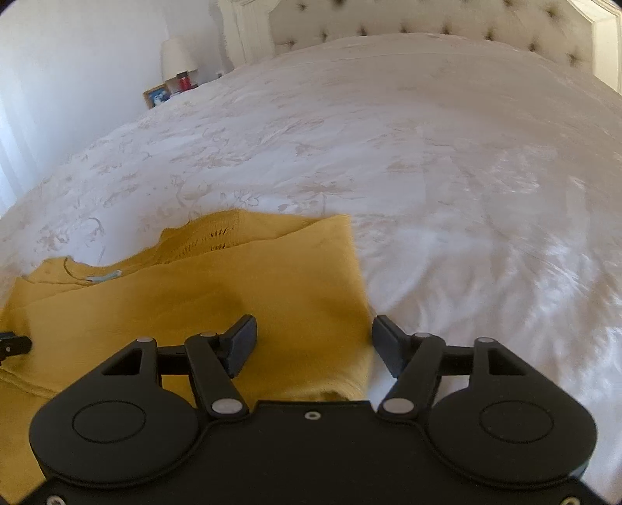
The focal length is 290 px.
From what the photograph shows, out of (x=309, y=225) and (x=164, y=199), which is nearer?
(x=309, y=225)

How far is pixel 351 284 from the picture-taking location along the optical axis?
0.540 feet

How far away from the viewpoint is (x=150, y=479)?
32 mm

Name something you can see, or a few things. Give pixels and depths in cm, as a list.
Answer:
- red container (184, 82): 107.2 cm
- lamp (177, 58): 110.3 cm
- tufted cream headboard (427, 23): 65.6 cm
- white floral bedspread (427, 175): 24.3 cm

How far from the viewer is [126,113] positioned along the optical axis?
3.861 feet

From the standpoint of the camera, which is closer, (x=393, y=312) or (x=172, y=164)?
(x=393, y=312)

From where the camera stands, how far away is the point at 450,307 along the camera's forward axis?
0.145m

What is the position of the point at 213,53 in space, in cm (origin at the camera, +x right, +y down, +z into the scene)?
(-55.2, -108.6, 118.3)

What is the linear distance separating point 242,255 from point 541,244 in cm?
21.0

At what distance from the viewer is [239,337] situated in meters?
0.107

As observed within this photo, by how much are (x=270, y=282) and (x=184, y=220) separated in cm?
12.8

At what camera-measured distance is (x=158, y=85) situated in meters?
1.257

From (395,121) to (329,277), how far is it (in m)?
0.280

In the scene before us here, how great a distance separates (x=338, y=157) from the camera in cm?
29.2

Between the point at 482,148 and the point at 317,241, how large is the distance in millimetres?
225

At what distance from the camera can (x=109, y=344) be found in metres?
0.146

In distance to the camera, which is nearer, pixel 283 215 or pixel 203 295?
pixel 203 295

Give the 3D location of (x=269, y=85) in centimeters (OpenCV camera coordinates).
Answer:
(-12.4, -44.5, 64.9)
